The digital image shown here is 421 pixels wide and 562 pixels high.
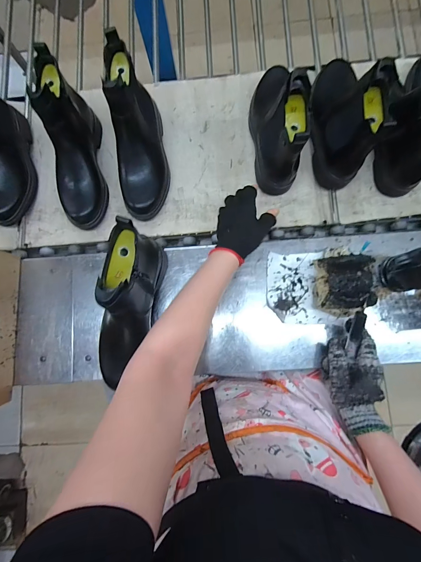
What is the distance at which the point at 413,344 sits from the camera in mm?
461

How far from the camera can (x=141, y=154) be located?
1.650 ft

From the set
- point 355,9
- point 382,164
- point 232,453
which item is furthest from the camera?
point 355,9

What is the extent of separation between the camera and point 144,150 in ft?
1.65

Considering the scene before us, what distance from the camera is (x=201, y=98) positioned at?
22.70 inches

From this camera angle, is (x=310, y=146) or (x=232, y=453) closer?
(x=232, y=453)

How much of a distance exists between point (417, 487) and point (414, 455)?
98.8 centimetres

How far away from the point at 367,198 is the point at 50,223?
632 mm

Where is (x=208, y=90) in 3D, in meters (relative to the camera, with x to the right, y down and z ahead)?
(-0.003, -0.404, 0.579)

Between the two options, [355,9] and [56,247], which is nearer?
[56,247]

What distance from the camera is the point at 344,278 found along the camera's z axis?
41.6 centimetres

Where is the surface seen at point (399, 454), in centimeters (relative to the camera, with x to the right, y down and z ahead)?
(25.1, 23.0, 36.3)

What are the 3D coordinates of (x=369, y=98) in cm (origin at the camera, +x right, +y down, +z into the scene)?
(24.6, -28.1, 42.2)

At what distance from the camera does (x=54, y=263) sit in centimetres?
51.3

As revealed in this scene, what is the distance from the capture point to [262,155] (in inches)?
19.84

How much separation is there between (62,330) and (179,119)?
479mm

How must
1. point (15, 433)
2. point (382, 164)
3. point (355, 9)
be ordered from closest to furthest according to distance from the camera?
point (382, 164)
point (355, 9)
point (15, 433)

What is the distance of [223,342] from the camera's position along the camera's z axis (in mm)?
560

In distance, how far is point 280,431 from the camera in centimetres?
36.1

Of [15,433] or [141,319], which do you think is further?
[15,433]

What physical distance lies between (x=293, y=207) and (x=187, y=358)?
1.233ft

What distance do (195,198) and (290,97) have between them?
0.753 feet

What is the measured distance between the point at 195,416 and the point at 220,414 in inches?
1.54
